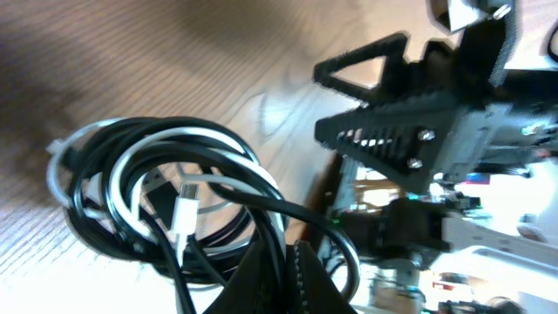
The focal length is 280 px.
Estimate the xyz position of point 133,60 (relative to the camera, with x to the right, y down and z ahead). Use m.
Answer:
(-0.104, -0.069, 0.199)

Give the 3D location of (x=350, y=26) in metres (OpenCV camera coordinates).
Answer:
(0.158, -0.300, 0.647)

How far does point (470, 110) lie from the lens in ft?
0.480

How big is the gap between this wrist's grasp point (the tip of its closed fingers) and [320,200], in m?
0.382

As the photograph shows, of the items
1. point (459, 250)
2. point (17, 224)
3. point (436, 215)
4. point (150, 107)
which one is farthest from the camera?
point (436, 215)

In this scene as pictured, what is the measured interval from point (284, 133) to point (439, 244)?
0.233 metres

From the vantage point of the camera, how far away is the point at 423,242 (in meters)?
0.336

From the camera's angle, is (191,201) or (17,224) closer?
(191,201)

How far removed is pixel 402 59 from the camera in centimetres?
22.9

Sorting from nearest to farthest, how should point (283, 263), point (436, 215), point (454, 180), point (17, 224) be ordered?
point (283, 263), point (17, 224), point (454, 180), point (436, 215)

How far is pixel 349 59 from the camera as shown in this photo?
0.233m

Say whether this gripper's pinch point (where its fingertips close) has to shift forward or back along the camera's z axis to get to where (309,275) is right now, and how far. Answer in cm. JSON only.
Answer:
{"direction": "back", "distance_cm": 2.6}

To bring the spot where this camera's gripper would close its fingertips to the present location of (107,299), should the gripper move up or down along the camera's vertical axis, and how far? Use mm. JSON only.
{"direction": "down", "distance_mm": 57}

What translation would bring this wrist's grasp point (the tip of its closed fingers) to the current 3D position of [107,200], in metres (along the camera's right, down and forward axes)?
(-0.063, -0.018, 0.009)

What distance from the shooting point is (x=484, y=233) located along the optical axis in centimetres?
34.3

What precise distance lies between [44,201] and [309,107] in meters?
0.354

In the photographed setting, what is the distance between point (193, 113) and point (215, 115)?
0.088ft

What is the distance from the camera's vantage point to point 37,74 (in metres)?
0.151

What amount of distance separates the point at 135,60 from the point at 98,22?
30 millimetres

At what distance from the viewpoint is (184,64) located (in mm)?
238

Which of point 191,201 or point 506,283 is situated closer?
point 191,201

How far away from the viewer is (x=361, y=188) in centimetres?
49.4

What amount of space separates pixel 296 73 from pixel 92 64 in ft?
0.917

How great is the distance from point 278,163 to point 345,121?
20.3 cm

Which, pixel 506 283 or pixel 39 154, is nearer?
pixel 39 154

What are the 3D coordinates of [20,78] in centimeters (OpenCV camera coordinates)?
(-13.5, -4.1, 14.5)

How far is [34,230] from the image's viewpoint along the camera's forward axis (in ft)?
0.486
